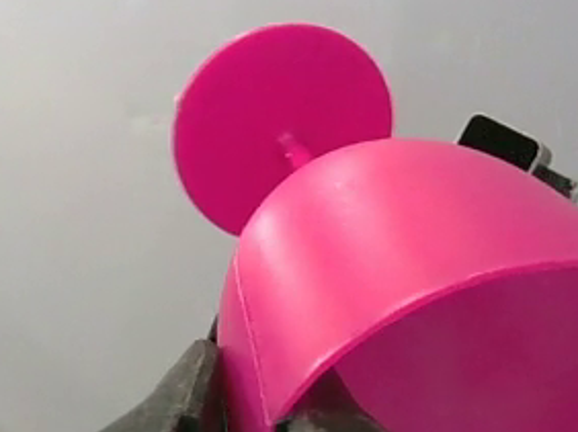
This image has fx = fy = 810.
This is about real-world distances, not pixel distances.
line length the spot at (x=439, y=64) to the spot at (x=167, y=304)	33.8 cm
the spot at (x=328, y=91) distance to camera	27.9 cm
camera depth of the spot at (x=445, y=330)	16.4 cm
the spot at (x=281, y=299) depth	11.7 cm
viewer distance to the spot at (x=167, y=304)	78.1 cm
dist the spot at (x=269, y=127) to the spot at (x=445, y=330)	13.4 cm
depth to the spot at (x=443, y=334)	16.4 cm
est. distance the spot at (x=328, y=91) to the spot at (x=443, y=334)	13.4 cm
